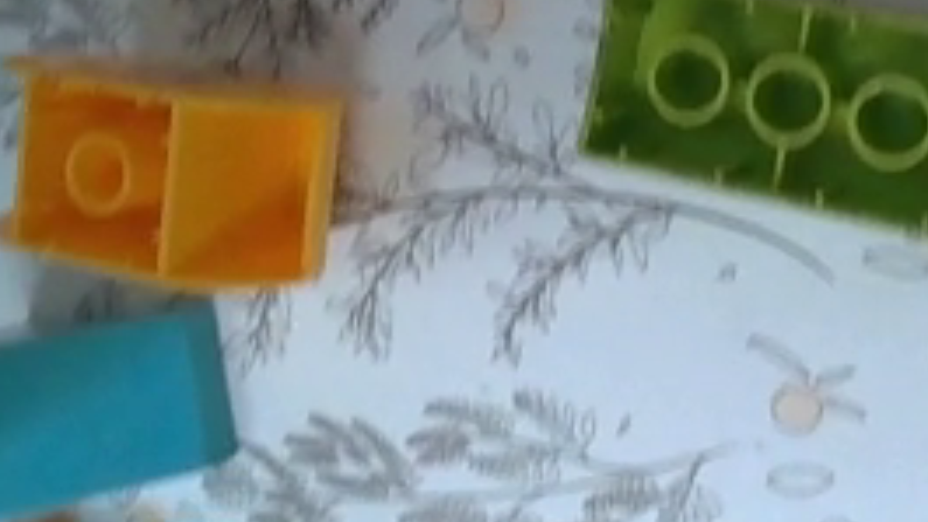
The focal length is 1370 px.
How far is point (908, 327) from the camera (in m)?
0.23
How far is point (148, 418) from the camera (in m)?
0.26
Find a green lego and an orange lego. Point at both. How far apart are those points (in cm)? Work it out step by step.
Green lego: at (817, 103), depth ~ 21.0 cm
Orange lego: at (169, 180), depth ~ 22.1 cm
Gap across the image ~ 10.4 cm
Depth gap = 22.1 - 21.0 = 1.1 cm
Distance = sqrt(gap across the image**2 + depth gap**2) = sqrt(10.4**2 + 1.1**2) = 10.5 cm
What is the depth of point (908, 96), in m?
0.20
